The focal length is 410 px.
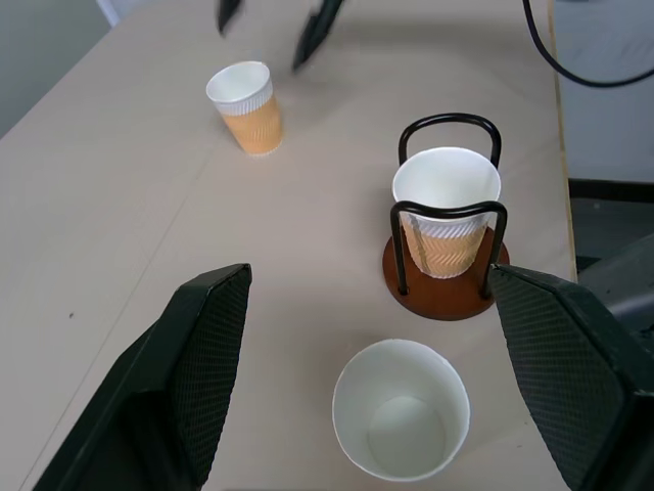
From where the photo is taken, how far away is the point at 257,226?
421 millimetres

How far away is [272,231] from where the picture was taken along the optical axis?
1.351ft

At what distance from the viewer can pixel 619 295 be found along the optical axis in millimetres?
468

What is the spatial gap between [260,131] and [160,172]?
5.75 inches

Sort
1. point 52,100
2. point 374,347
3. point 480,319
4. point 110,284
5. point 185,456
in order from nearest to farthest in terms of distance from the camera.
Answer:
point 185,456, point 374,347, point 480,319, point 110,284, point 52,100

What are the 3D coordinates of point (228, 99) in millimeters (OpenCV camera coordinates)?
(-110, -165, 448)

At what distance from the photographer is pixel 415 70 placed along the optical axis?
1.649ft

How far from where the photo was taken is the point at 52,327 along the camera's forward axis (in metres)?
0.402

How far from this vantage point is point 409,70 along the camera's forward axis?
0.505 metres

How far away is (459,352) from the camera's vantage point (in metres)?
0.310

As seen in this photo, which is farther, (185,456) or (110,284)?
(110,284)

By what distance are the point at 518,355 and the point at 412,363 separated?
0.535 ft

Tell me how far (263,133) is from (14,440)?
0.373 m

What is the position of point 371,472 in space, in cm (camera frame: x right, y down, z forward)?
(2.2, 11.2, 20.1)

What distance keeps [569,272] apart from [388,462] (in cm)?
20.6

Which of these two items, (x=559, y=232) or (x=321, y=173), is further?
(x=321, y=173)

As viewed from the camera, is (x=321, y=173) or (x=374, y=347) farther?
(x=321, y=173)

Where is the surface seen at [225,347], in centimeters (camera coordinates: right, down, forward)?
(-2.1, 2.0, 8.3)

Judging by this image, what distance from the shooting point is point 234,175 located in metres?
0.471

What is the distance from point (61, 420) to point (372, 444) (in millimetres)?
269

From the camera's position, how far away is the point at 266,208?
432 mm

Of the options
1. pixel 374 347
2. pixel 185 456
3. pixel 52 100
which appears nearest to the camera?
pixel 185 456

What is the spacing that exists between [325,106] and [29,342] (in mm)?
414
